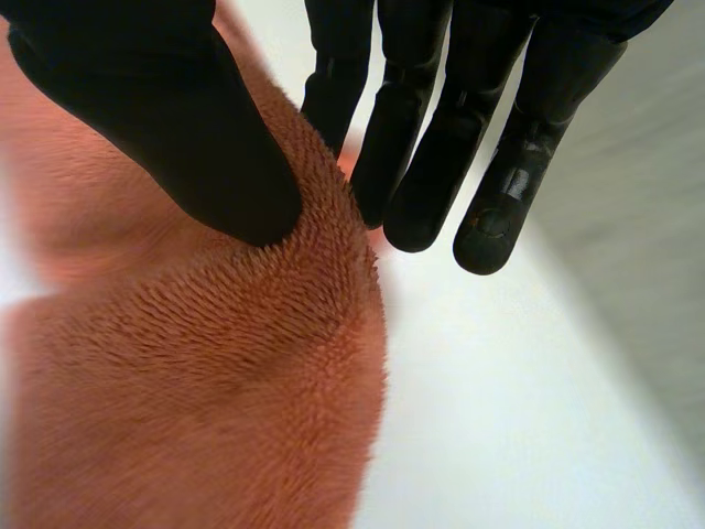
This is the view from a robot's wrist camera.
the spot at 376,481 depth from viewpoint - 36.9cm
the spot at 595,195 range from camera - 59.2cm
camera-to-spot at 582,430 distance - 52.3cm
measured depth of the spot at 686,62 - 51.1cm
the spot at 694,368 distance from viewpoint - 54.5cm
